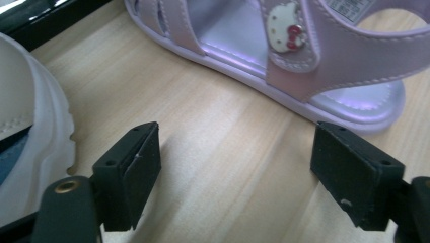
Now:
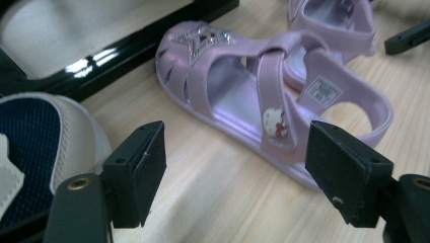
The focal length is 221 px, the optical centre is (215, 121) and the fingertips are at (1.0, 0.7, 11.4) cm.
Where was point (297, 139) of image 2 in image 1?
[321, 50]
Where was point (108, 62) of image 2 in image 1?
out of view
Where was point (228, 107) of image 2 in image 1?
[220, 37]
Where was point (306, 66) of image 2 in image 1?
out of view
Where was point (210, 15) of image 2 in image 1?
out of view
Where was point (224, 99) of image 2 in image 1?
[215, 28]
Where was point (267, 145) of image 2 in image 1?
[274, 74]
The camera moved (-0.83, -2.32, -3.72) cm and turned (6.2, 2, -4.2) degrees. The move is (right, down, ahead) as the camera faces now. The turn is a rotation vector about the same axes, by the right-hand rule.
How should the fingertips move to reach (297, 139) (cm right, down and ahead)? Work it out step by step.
Match in image 1: (321, 50)
Lens distortion: small
With the camera's turn undone = (321, 50) rotated by (-6.2, -2, 4.2) degrees = (313, 84)
Disparity in y = 84 − 139 = -55 px
Pixels from centre = 84 − 121 = -37 px
Depth = (focal length × move down − pixels from centre × move ahead) / disparity = (221 × (-2.32) − (-37) × (-3.72)) / (-55) = (-512.72 − 137.64) / (-55) = -650.36 / (-55) = 11.8 cm
Right of the camera = (x − centre x) × depth / focal length = (297 − 215) × 11.8 / 221 = 4.4 cm
Down from the camera = (y − centre y) × depth / focal length = (139 − 121) × 11.8 / 221 = 1.0 cm
Offset = (right, down, depth) − fingertips = (4.4, 1.0, 11.8) − (1.0, 0.7, 11.4) = (3.4, 0.3, 0.4) cm
Between the fingers? maybe
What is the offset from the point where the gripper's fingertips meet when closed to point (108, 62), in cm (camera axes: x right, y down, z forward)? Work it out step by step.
Match in image 1: out of view, so can't triangulate
Estimated depth ≈ 18.2 cm
Right of the camera ≈ -8.9 cm
Down from the camera ≈ -5.0 cm
Offset = (right, down, depth) − fingertips = (-8.9, -5.0, 18.2) − (1.0, 0.7, 11.4) = (-9.9, -5.7, 6.8) cm
Between the fingers? no
